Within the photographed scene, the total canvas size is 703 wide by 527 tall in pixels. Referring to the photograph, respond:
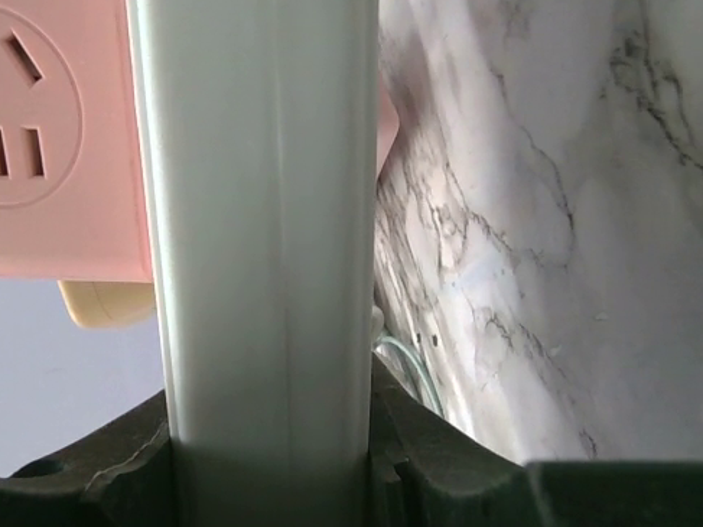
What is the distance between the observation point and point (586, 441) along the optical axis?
150 mm

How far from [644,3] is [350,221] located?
0.074 meters

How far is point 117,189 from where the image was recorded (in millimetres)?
85

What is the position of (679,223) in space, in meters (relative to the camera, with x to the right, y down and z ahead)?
(0.059, -0.007, 0.105)

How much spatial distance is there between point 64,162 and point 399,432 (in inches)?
2.62

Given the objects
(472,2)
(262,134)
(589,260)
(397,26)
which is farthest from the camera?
(397,26)

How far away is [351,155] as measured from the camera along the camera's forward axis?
0.066 meters

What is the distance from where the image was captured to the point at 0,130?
8.5cm

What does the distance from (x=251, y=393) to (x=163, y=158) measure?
32 mm

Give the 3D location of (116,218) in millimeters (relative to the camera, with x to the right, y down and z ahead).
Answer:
(-37, -7, 87)

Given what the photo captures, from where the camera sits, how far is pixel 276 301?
7.1 centimetres

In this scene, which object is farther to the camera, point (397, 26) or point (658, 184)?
point (397, 26)

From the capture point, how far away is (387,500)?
6.8 cm

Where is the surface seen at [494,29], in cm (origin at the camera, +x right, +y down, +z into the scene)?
(3.7, -6.1, 15.4)

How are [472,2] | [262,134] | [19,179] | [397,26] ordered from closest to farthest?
[262,134]
[19,179]
[472,2]
[397,26]

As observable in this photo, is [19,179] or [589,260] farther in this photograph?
[589,260]

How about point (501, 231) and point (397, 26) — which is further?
point (397, 26)

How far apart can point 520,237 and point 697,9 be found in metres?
0.077

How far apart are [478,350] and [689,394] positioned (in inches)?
3.97

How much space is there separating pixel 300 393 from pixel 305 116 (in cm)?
3.5

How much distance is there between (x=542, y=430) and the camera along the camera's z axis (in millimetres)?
174

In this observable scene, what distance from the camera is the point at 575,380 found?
150mm

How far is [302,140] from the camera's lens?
2.56 inches
